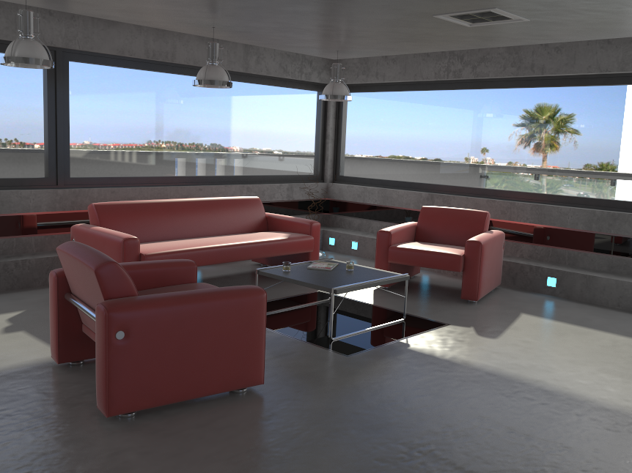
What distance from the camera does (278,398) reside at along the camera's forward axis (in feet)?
13.2

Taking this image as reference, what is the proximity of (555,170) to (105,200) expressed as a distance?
5.27 metres

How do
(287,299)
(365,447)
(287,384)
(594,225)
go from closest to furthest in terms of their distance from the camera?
(365,447) < (287,384) < (287,299) < (594,225)

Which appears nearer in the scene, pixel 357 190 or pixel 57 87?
pixel 57 87

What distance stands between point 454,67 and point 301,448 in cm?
622

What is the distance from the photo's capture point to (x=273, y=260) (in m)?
8.01

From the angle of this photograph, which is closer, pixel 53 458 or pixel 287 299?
pixel 53 458

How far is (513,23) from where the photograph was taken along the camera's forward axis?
5.49 m

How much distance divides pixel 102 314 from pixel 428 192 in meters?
6.05

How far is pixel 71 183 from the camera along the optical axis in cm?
715

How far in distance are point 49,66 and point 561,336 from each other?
480cm

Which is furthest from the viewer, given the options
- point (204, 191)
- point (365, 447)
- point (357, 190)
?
point (357, 190)

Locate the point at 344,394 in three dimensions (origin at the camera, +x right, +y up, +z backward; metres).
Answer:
(0.18, -1.01, -4.16)

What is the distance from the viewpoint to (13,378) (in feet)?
13.6

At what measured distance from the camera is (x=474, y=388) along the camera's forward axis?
4.36 metres

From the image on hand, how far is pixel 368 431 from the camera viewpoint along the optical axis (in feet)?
11.9

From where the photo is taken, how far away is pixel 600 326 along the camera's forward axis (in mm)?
6091

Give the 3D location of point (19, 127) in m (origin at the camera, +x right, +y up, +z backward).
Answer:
(-3.09, 1.14, -6.72)

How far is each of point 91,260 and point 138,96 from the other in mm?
4422

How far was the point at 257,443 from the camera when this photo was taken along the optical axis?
11.3ft

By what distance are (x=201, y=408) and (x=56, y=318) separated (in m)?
1.24

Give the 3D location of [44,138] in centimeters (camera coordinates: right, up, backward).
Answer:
(-291, 106, -692)

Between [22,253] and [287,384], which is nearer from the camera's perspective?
[287,384]
